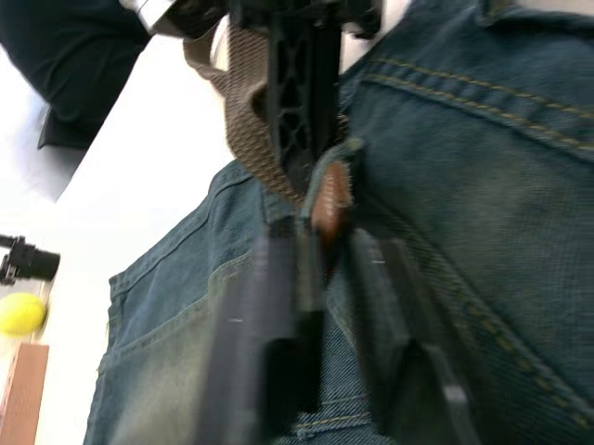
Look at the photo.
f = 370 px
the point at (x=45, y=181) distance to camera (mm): 777
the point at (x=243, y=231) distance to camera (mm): 218
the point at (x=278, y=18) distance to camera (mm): 131
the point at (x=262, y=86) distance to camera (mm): 161
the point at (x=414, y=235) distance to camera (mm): 137
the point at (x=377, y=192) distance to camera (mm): 157
